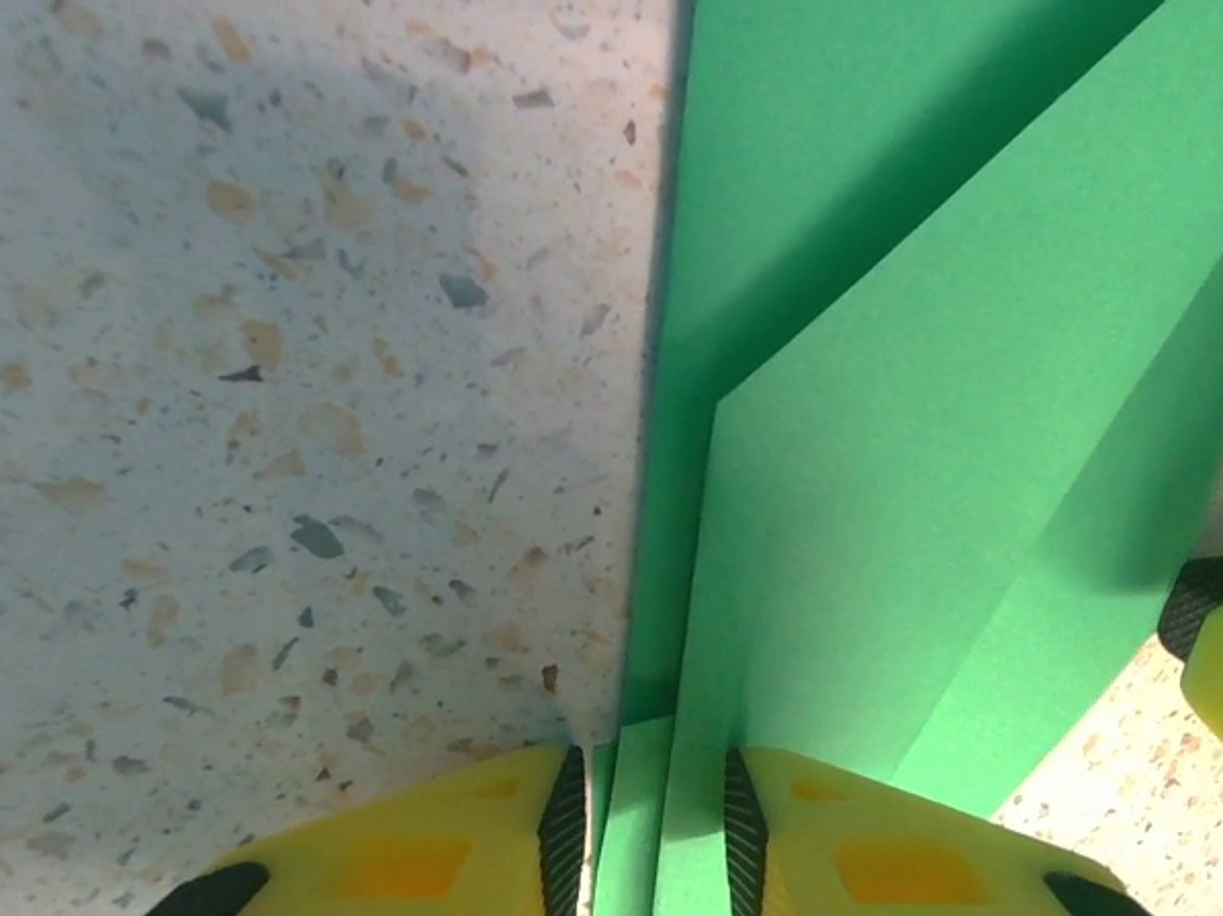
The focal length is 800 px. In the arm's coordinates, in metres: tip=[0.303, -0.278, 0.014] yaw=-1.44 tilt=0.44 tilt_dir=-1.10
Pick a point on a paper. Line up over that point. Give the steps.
Paper: pixel (911, 409)
Where the gripper would land: (645, 767)
Offset right in the image ≈ 0.033 m
Offset up in the image ≈ 0.041 m
Image right, in the arm's axes = (cos(yaw), sin(yaw)) = (cos(-1.44), sin(-1.44)) = (0.130, -0.991)
Image up, in the arm's axes = (-sin(yaw), cos(yaw)) = (0.991, 0.130)
Move = offset right * image right + offset up * image up = 0.033 * (0.130, -0.991) + 0.041 * (0.991, 0.130) = (0.045, -0.027) m
New position = tip + move = (0.303, -0.278) + (0.045, -0.027) = (0.348, -0.305) m
Length of the move = sqrt(0.045^2 + (-0.027)^2) = 0.052 m
Lined up to begin with (within 0.02 m)? 0.052 >= 0.02, so no
